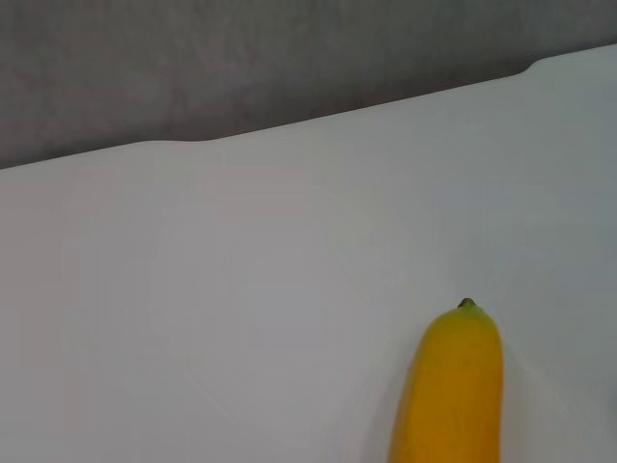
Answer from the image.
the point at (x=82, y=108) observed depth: 0.463 m.
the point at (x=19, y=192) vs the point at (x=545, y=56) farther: The point at (x=545, y=56).
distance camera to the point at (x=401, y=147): 0.484 m.
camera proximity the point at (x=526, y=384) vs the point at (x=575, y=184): The point at (x=526, y=384).
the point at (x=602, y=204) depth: 0.427 m.
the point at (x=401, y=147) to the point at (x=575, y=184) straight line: 0.134 m.
